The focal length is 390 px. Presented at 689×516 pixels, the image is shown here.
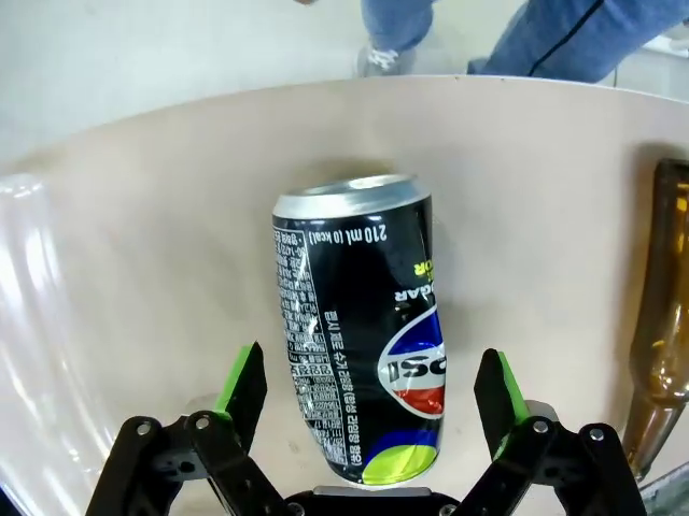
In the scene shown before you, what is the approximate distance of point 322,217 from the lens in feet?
0.36

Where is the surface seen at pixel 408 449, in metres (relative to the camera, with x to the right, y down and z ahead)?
(0.024, 0.070, 0.135)

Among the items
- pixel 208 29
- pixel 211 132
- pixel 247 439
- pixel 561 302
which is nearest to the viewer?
pixel 247 439

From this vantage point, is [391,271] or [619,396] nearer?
[391,271]

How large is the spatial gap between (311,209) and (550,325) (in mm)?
134

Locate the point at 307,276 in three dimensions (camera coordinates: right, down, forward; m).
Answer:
(-0.011, 0.004, 0.118)

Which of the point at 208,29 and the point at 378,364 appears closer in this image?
the point at 378,364

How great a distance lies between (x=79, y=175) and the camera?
14.7 centimetres

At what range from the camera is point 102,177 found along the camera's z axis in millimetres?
148

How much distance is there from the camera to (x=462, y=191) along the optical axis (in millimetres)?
152

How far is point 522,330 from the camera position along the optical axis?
17.2 cm

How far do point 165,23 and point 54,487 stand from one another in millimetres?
1040

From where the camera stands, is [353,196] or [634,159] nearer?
[353,196]

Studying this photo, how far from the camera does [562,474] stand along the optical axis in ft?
0.29

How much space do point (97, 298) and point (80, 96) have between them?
105.2 cm

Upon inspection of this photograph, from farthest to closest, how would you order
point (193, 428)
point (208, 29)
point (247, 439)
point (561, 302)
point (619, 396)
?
point (208, 29) > point (619, 396) > point (561, 302) > point (247, 439) > point (193, 428)

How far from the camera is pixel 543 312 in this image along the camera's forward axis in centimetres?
17.0

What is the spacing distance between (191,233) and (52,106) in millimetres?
1153

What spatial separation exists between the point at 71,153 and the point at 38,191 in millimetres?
30

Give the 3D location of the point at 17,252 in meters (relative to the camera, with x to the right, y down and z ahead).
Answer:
(-0.176, -0.006, 0.157)

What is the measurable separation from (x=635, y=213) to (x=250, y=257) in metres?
0.18

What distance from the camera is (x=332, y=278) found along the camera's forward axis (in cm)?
11.5

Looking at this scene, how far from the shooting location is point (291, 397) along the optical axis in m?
0.18
